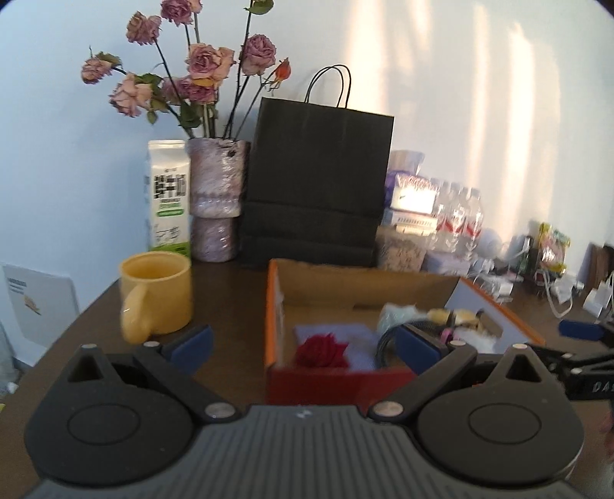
depth of the dark table at pixel (x=230, y=306)
Use mm.
415 mm
hey which is further back, the spot at pixel (x=475, y=178) or the spot at pixel (x=329, y=403)
the spot at pixel (x=475, y=178)
please estimate depth for the spot at pixel (x=238, y=260)
Use mm.
587 mm
I'm trying to figure out how much farther back the spot at pixel (x=172, y=73) is than the spot at pixel (x=494, y=396). Any idea? Use mm.
455 mm
How much distance separates the camera from the spot at pixel (x=357, y=114)? Use mm.
485 mm
Tell me the distance between the dark table at pixel (x=230, y=306) and the spot at pixel (x=238, y=260). Use mm.
187 mm
Straight-line distance, the spot at pixel (x=329, y=403) to the spot at pixel (x=475, y=178)? Use mm.
700 mm
